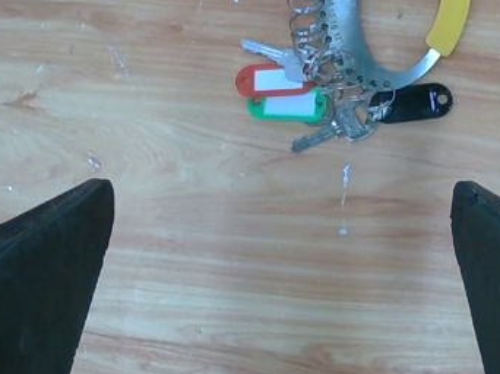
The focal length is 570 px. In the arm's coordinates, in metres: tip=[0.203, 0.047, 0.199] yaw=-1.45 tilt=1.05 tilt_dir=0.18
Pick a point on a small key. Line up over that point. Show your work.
Small key: at (284, 57)
Spot straight below the gripper: (325, 212)
Error right in the image ~ -0.024 m
Error up in the image ~ 0.094 m
Image right, in the arm's axes = (cos(yaw), sin(yaw)) = (cos(-1.45), sin(-1.45)) = (0.121, -0.993)
Image up, in the arm's axes = (-sin(yaw), cos(yaw)) = (0.993, 0.121)
Move = error right * image right + error up * image up = -0.024 * (0.121, -0.993) + 0.094 * (0.993, 0.121) = (0.090, 0.035) m
New position = tip + move = (0.203, 0.047) + (0.090, 0.035) = (0.293, 0.082) m
Length of the move = sqrt(0.090**2 + 0.035**2) = 0.097 m
Lined up already (within 0.02 m)? 0.097 >= 0.02, so no
